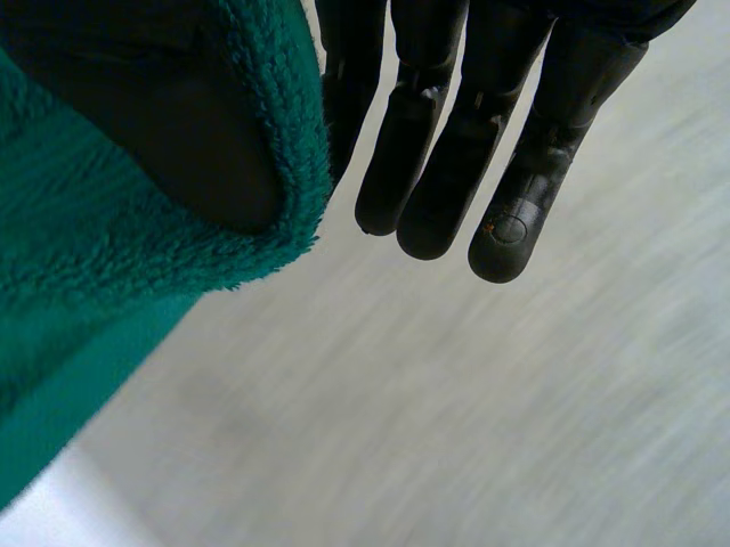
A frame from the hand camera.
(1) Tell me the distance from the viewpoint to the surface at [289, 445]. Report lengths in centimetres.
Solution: 53.1
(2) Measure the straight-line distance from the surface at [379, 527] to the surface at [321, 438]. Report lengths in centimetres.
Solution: 12.8
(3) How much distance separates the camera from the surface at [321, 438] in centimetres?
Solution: 53.2
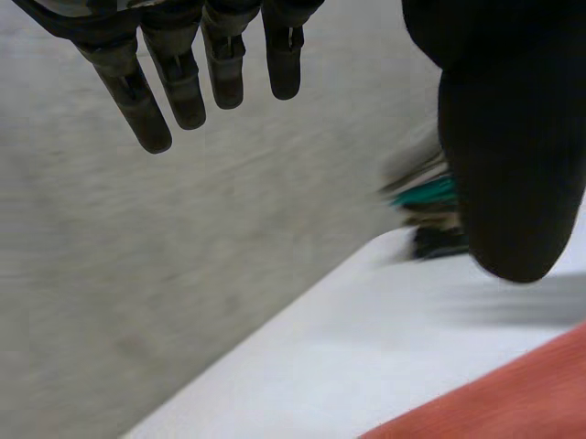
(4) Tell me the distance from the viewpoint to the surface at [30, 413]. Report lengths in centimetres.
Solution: 47.4
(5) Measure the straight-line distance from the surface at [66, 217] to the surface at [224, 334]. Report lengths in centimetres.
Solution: 32.4
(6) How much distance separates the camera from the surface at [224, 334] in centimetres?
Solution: 65.0
